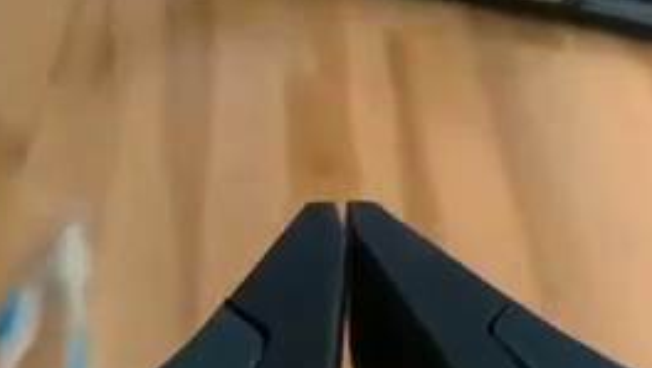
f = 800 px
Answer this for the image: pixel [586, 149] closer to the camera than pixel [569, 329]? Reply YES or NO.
NO
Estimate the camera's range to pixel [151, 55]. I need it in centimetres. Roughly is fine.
46
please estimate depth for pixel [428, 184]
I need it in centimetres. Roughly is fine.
46
